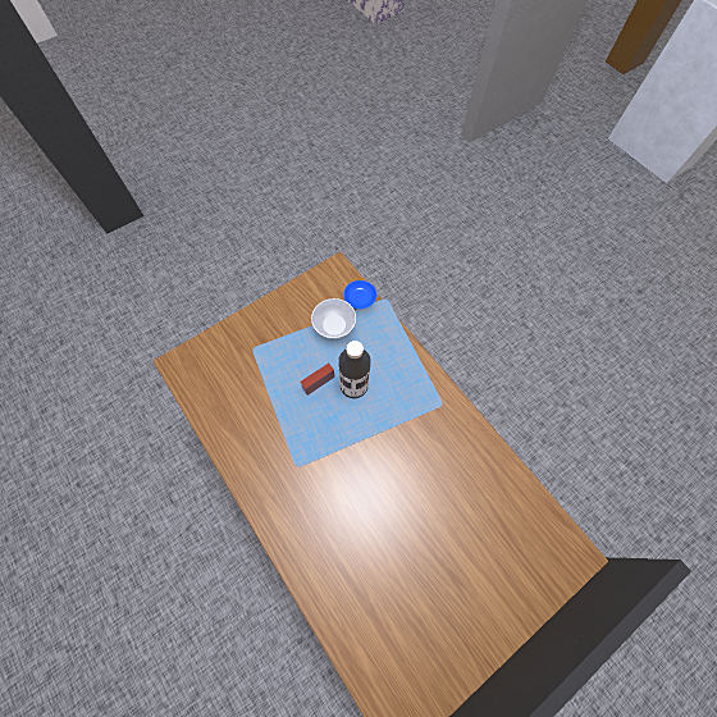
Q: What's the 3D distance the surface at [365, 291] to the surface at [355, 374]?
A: 30.5 centimeters
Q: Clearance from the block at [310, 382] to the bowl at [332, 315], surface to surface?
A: 6.5 centimeters
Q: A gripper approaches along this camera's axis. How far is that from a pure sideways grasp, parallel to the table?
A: 67°
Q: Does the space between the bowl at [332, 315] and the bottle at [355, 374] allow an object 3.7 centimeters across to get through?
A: Yep
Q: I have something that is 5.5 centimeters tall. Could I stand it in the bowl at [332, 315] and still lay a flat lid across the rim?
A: Nope
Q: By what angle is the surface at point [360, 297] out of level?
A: 1°
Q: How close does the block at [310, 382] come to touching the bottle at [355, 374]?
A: 1.6 centimeters
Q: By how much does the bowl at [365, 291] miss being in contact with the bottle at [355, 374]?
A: 15.3 centimeters
